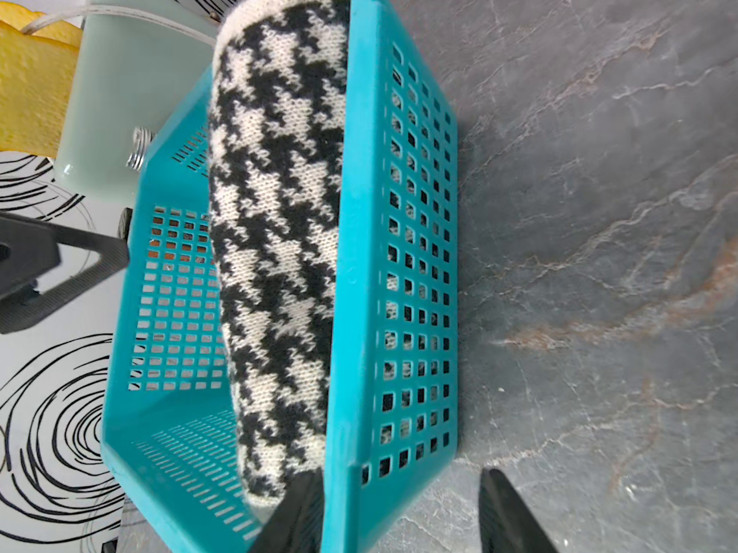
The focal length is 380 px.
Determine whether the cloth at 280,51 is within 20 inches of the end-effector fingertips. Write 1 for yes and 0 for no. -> 1
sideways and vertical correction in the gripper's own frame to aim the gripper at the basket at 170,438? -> left: 6.7 inches and down: 5.5 inches
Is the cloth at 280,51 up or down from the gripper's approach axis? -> up
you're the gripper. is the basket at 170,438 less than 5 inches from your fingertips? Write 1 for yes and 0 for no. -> 0
